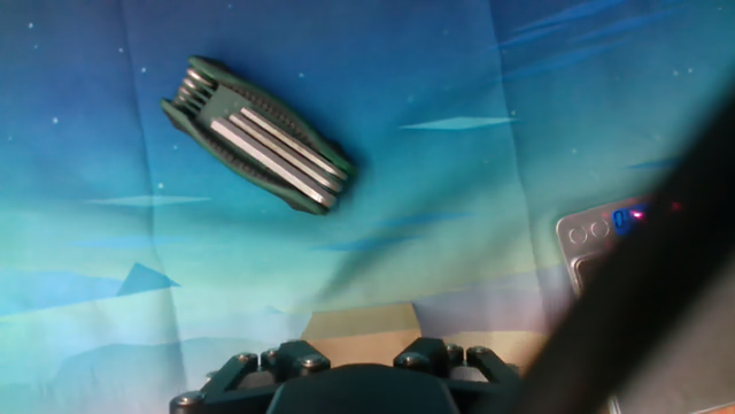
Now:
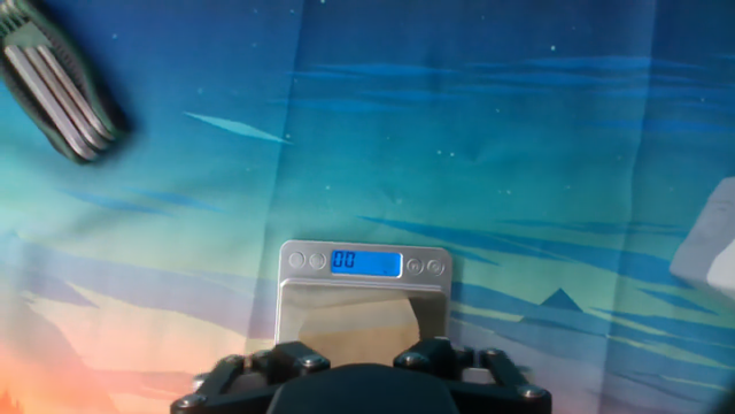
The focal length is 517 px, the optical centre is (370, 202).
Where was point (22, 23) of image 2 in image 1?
[211, 93]
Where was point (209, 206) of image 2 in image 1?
[460, 212]
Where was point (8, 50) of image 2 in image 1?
[215, 123]
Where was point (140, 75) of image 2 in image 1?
[344, 105]
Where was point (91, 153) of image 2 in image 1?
[333, 199]
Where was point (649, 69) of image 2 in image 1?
out of view
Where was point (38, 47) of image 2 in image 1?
[242, 111]
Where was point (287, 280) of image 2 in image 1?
[576, 259]
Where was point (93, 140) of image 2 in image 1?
[332, 186]
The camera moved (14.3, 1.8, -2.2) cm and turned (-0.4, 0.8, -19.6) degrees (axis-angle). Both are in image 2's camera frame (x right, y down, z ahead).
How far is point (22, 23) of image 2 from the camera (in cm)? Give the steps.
In image 1: (211, 93)
Lens distortion: small
Without the rotation = (211, 93) rotated by (0.4, -0.8, 19.6) degrees = (250, 40)
Parallax in x = 250 - 22 = 228 px
Pixels from centre = 250 - 370 = -120 px
Depth = (focal length · move right - pixels from centre · move ahead) / parallax = (517 · 14.3 - (-120) · (-2.2)) / 228 = (7393.1 - 264) / 228 = 7129.1 / 228 = 31.3 cm
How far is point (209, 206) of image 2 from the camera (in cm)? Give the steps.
In image 1: (460, 212)
Lens distortion: small
Without the rotation = (460, 212) rotated by (0.4, -0.8, 19.6) degrees = (445, 237)
Parallax in x = 445 - 209 = 236 px
Pixels from centre = 445 - 370 = 75 px
Depth = (focal length · move right - pixels from centre · move ahead) / parallax = (517 · 14.3 - 75 · (-2.2)) / 236 = (7393.1 - (-165)) / 236 = 7558.1 / 236 = 32.0 cm
